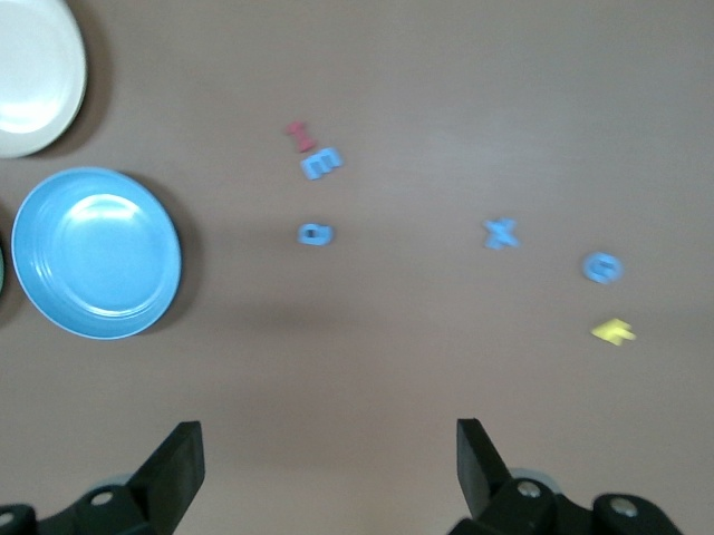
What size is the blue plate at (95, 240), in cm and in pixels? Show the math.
Physical span: about 19.8 cm
Edges: (95, 168), (95, 338)
Span in pixels = 338 - 168 = 170 px
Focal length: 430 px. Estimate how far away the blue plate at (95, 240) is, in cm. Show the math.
Distance from the camera = focal length * physical span / span in pixels = 430 * 19.8 / 170 = 50.1 cm
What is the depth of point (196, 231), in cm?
50.4
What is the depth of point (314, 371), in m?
0.528
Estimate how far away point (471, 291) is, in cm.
49.9
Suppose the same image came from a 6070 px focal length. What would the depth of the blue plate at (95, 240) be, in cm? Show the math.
Distance from the camera = focal length * physical span / span in pixels = 6070 * 19.8 / 170 = 707.0 cm
